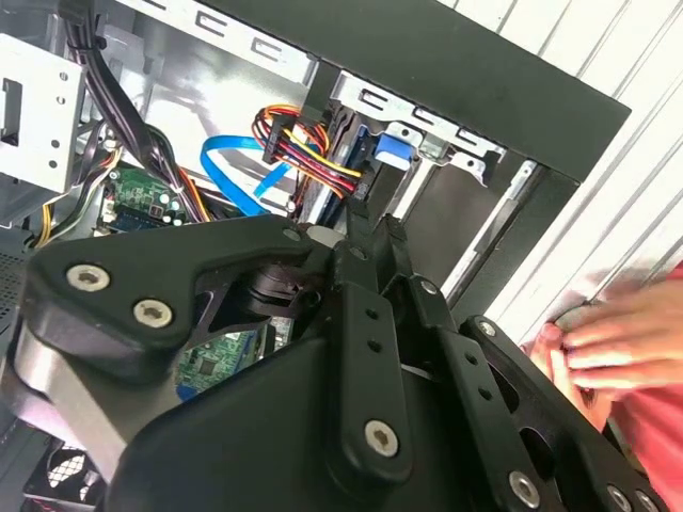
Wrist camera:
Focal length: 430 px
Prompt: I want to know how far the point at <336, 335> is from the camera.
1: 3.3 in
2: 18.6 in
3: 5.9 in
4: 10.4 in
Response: 1

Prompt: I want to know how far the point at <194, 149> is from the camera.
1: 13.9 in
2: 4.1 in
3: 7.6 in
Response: 1

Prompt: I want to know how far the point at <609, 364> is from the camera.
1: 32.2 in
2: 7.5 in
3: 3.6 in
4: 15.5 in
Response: 4

